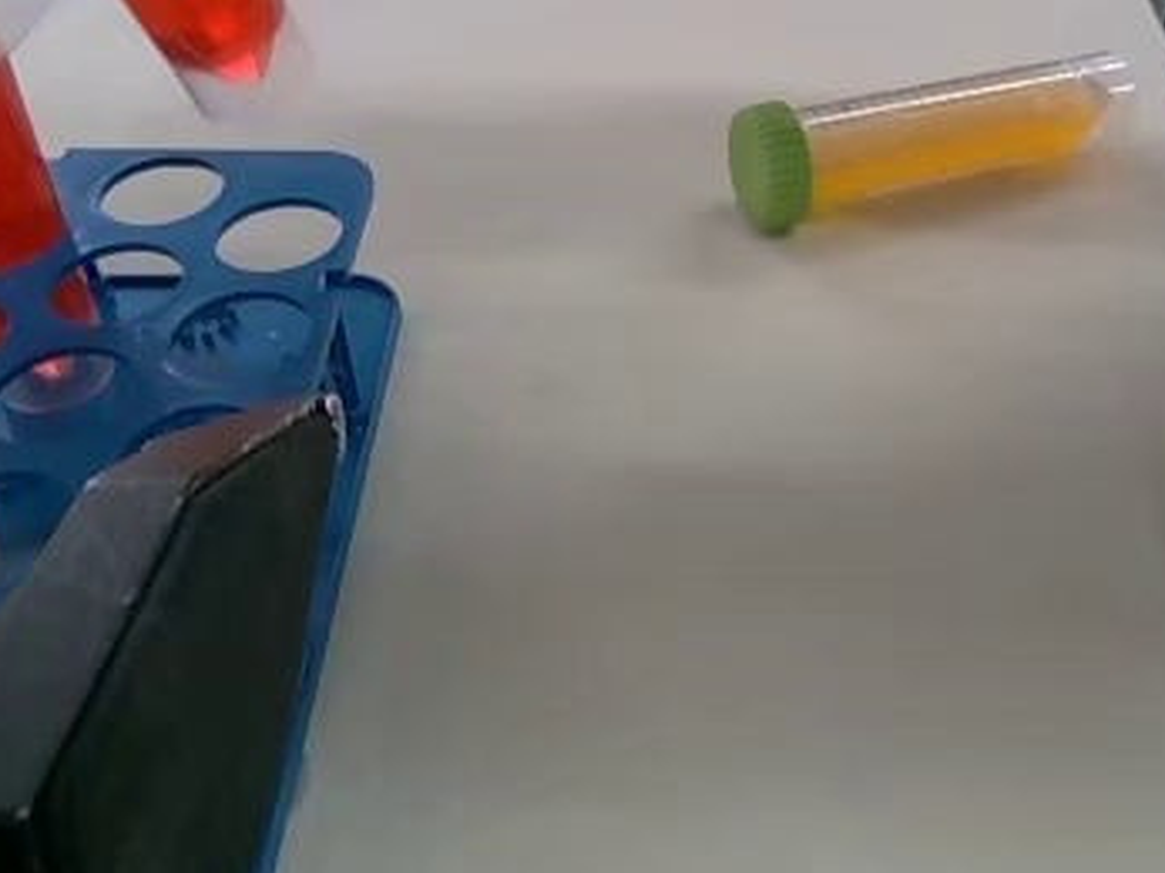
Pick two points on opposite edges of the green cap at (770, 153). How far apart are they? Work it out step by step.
Physical size: about 3.6 cm
Edge pixels: (770, 102), (770, 233)
Size in the image = 233 - 102 = 131 px
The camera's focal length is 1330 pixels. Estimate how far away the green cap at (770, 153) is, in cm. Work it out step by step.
Distance = focal length * physical size / size in the image = 1330 * 3.6 / 131 = 36.5 cm
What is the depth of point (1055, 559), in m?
0.280
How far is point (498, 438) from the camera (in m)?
0.314
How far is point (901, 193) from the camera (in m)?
0.383
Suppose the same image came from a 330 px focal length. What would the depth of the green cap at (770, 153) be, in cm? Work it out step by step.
Distance = focal length * physical size / size in the image = 330 * 3.6 / 131 = 9.1 cm
